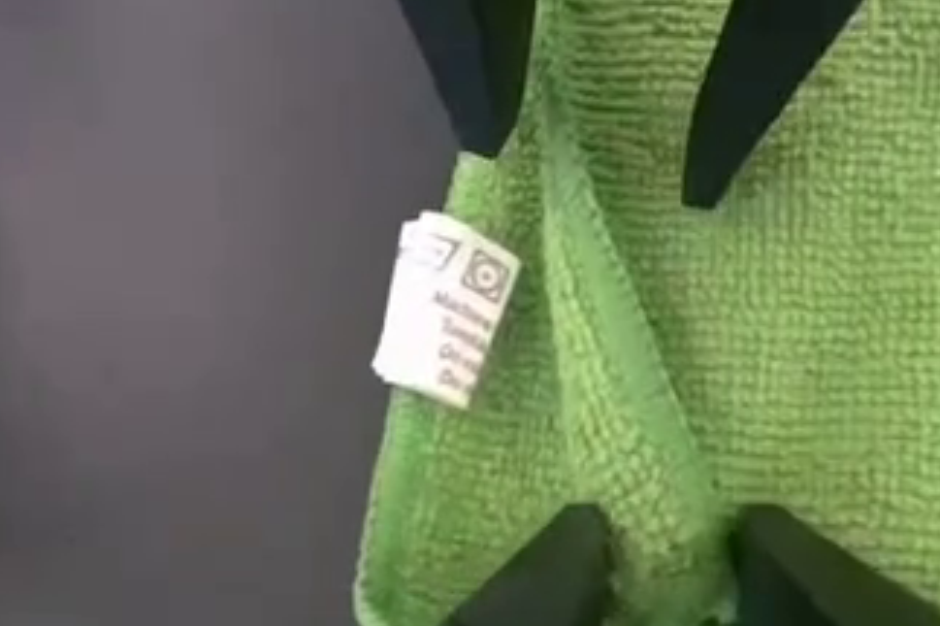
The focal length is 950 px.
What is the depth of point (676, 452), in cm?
11.0
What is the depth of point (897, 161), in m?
0.116
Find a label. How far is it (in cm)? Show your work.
Position in the image: (446, 313)
Opposite edges: (409, 389), (468, 228)
Apparent span = sqrt((468 - 409)^2 + (389 - 228)^2) = 171 px
True span: about 2.2 cm
Depth = focal length * true span / apparent span = 950 * 2.2 / 171 = 12.2 cm
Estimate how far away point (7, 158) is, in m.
0.162
